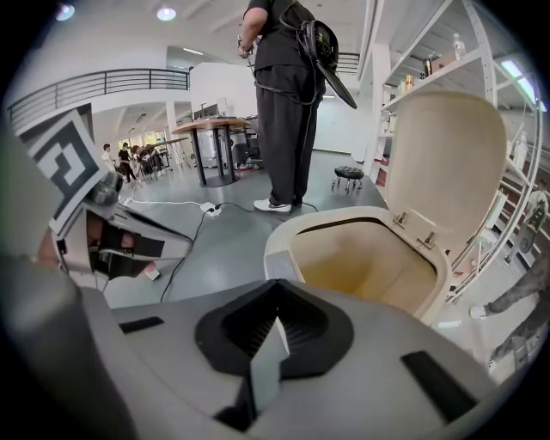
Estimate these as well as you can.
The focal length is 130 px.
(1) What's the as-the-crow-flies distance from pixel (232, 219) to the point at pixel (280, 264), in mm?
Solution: 833
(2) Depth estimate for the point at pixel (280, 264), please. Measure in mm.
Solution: 132
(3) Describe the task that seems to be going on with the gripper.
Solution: Possibly opening or using a lidded bin
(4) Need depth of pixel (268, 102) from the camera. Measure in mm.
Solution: 570
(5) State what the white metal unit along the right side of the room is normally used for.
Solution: It is a shelving unit, used for storing and displaying items.
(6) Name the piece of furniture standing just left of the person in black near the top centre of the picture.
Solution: A wooden-topped table
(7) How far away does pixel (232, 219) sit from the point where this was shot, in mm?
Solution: 902
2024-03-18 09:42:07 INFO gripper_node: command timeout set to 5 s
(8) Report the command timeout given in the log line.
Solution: The command timeout is set to 5 s.
